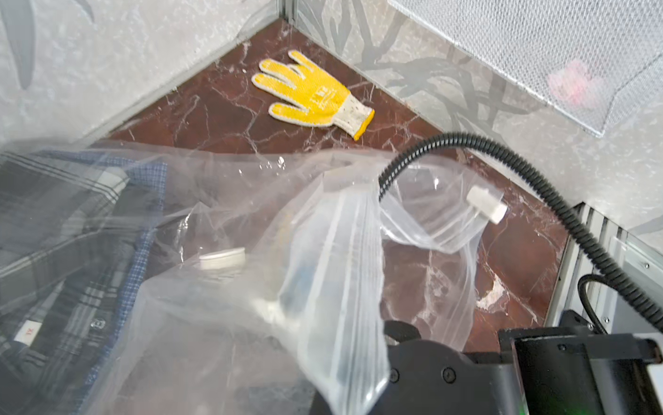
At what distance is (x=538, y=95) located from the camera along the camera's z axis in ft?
1.28

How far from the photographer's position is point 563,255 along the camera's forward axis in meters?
0.54

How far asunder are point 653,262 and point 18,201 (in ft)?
3.22

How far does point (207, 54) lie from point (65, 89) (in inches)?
9.00

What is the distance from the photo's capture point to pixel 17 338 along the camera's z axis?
1.183 feet

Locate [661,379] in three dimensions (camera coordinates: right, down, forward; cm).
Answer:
(17.4, 8.5, 16.1)

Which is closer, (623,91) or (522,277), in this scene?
(623,91)

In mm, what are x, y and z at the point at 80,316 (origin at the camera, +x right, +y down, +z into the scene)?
(-281, 113, 383)

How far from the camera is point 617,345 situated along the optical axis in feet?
0.56

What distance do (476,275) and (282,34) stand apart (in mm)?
573

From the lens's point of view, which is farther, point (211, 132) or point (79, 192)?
point (211, 132)

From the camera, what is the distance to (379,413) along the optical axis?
0.07 metres

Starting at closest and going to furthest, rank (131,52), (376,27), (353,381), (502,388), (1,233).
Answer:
(353,381)
(502,388)
(1,233)
(131,52)
(376,27)

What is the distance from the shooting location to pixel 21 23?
1.230 ft

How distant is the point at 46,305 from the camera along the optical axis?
1.228 feet

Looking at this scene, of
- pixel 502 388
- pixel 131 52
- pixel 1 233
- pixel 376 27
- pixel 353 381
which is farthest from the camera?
pixel 376 27

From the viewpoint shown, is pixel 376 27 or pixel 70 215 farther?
pixel 376 27

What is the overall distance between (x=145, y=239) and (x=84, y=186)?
9.6cm

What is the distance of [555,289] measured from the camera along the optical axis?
0.51 m

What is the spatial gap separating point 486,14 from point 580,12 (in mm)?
119

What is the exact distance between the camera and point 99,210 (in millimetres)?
424

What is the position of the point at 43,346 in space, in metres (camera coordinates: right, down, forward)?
(-0.303, 0.136, 0.365)

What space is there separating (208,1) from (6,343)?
0.52 metres
